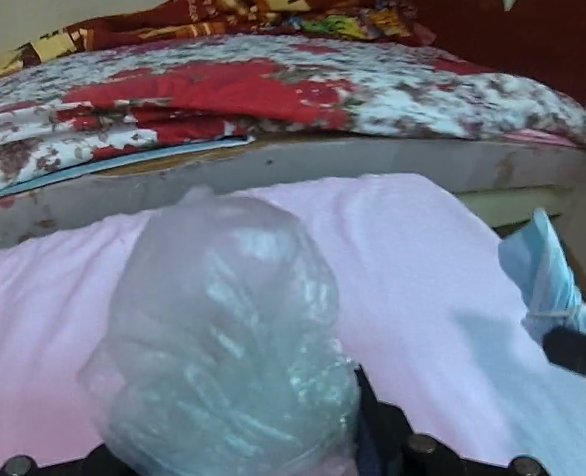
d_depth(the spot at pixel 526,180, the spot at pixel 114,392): 580 millimeters
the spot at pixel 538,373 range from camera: 204 millimeters
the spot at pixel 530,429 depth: 170 millimeters
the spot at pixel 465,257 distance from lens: 302 millimeters
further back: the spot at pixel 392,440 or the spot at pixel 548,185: the spot at pixel 548,185
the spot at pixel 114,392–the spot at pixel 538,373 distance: 261 millimeters
